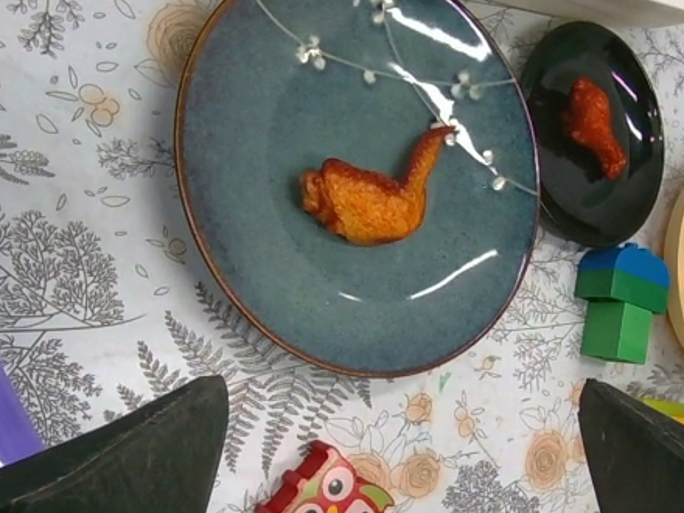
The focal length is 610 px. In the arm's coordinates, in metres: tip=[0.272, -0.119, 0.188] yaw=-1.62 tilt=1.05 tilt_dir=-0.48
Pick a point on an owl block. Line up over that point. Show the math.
Owl block: at (325, 509)
Spot straight below the gripper: (198, 364)
Gap right in the picture ≈ 0.060 m
Gap up in the picture ≈ -0.072 m
Picture right, in the arm's axes = (cos(yaw), sin(yaw)) = (cos(-1.62), sin(-1.62)) = (-0.049, -0.999)
Picture up, in the arm's axes = (-sin(yaw), cos(yaw)) = (0.999, -0.049)
Move = gap right * picture right + gap up * picture up = 0.060 * (-0.049, -0.999) + (-0.072) * (0.999, -0.049) = (-0.075, -0.056) m
New position = tip + move = (0.272, -0.119) + (-0.075, -0.056) = (0.197, -0.175) m
Length of the move = sqrt((-0.075)^2 + (-0.056)^2) = 0.094 m
Lined up before moving (within 0.02 m)? 0.094 >= 0.02, so no
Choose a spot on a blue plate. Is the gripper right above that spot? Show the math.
Blue plate: at (339, 53)
Spot straight below the gripper: (198, 364)
Gap right in the picture ≈ 0.063 m
Gap up in the picture ≈ 0.158 m
Picture right, in the arm's axes = (cos(yaw), sin(yaw)) = (cos(-1.62), sin(-1.62)) = (-0.049, -0.999)
Picture up, in the arm's axes = (-sin(yaw), cos(yaw)) = (0.999, -0.049)
Move = gap right * picture right + gap up * picture up = 0.063 * (-0.049, -0.999) + 0.158 * (0.999, -0.049) = (0.155, -0.071) m
New position = tip + move = (0.272, -0.119) + (0.155, -0.071) = (0.427, -0.190) m
Length of the move = sqrt(0.155^2 + (-0.071)^2) = 0.170 m
Lined up (within 0.02 m)? 0.170 >= 0.02, so no
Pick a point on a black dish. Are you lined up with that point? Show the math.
Black dish: at (593, 209)
Spot straight below the gripper: (198, 364)
Gap right in the picture ≈ 0.263 m
Gap up in the picture ≈ 0.103 m
Picture right, in the arm's axes = (cos(yaw), sin(yaw)) = (cos(-1.62), sin(-1.62)) = (-0.049, -0.999)
Picture up, in the arm's axes = (-sin(yaw), cos(yaw)) = (0.999, -0.049)
Move = gap right * picture right + gap up * picture up = 0.263 * (-0.049, -0.999) + 0.103 * (0.999, -0.049) = (0.090, -0.268) m
New position = tip + move = (0.272, -0.119) + (0.090, -0.268) = (0.362, -0.387) m
Length of the move = sqrt(0.090^2 + (-0.268)^2) = 0.283 m
Lined up (within 0.02 m)? 0.283 >= 0.02, so no
